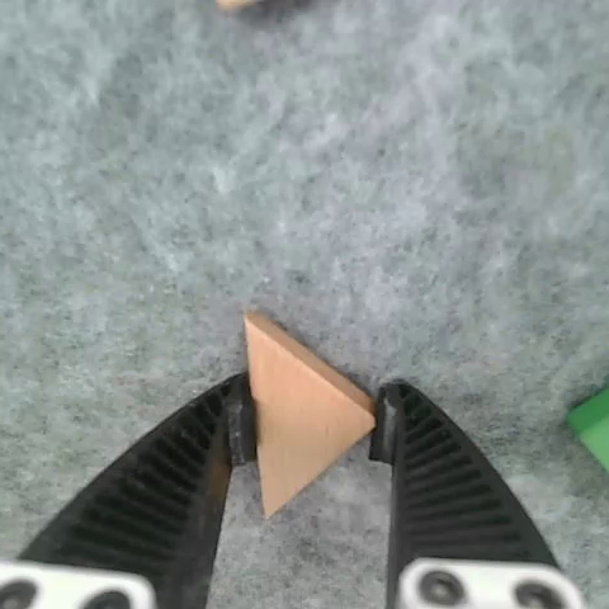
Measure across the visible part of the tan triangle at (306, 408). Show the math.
Actual size ≈ 2.4 cm
Edges: (255, 414), (373, 401)
Size in pixels = sqrt((373 - 255)^2 + (414 - 401)^2) = 119 px
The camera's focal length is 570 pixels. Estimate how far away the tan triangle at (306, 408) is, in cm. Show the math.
Distance = focal length * actual size / size in pixels = 570 * 2.4 / 119 = 11.5 cm
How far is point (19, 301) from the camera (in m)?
0.113
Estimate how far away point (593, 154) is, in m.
0.099
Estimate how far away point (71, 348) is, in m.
0.118
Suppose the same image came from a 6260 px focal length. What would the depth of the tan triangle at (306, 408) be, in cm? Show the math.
Distance = focal length * actual size / size in pixels = 6260 * 2.4 / 119 = 126.3 cm
